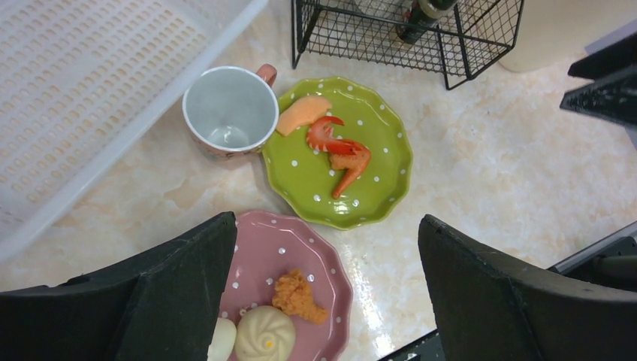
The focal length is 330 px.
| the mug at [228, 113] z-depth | 355 millimeters. |
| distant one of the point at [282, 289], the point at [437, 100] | The point at [437, 100]. |
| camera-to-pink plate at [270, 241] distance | 355 millimeters. |
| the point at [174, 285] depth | 91 millimeters. |
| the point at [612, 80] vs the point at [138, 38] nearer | The point at [612, 80]. |
